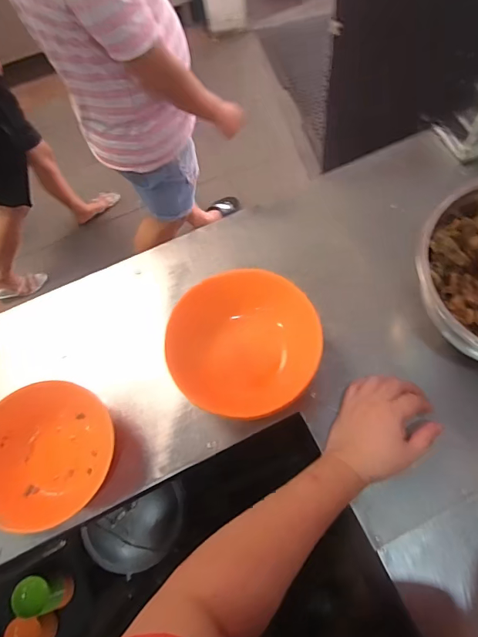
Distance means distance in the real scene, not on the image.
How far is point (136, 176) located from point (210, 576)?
1.303 meters

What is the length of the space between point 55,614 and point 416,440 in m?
0.894

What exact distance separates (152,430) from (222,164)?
2143 mm

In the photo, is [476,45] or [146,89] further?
[146,89]

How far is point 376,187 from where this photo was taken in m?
0.639

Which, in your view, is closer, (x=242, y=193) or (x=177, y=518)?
(x=177, y=518)

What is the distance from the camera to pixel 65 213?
2238 mm

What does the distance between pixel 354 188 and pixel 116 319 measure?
38.8 centimetres

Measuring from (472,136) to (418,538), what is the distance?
1.789ft

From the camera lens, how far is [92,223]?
7.988 feet

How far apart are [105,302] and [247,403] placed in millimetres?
268

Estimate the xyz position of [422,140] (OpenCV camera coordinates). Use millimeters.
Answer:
(291, -281, 675)

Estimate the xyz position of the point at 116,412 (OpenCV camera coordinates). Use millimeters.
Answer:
(-146, 115, 537)

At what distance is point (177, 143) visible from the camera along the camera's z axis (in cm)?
139.0

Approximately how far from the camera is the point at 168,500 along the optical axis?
88.4 cm

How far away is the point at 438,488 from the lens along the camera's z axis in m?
0.463

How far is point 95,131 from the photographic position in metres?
1.291

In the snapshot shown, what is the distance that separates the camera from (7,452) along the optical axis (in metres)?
0.514

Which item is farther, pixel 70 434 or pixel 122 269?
pixel 122 269

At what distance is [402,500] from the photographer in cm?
46.5

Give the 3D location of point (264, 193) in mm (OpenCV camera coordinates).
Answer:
(162, -735, 2594)

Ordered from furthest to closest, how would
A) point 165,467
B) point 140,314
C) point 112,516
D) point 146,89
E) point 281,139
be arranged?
point 281,139
point 146,89
point 112,516
point 140,314
point 165,467

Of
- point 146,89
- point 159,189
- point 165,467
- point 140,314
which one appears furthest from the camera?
point 159,189
